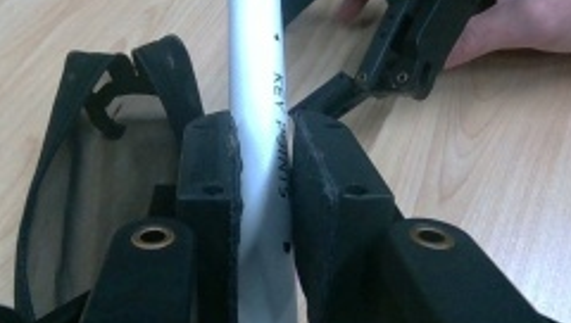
[request] So how far away from us is pixel (x=289, y=58) in this picture?
A) 0.177 meters
B) 0.333 meters
[reply] B
[request] Judging by depth only, is pixel (x=453, y=295) nearer to the viewer than pixel (x=141, y=212)?
A) Yes
B) No
[reply] A
[request] Report the depth value at pixel (x=400, y=48).
A) 0.158 meters
B) 0.095 meters
C) 0.264 meters
D) 0.441 meters
[reply] C
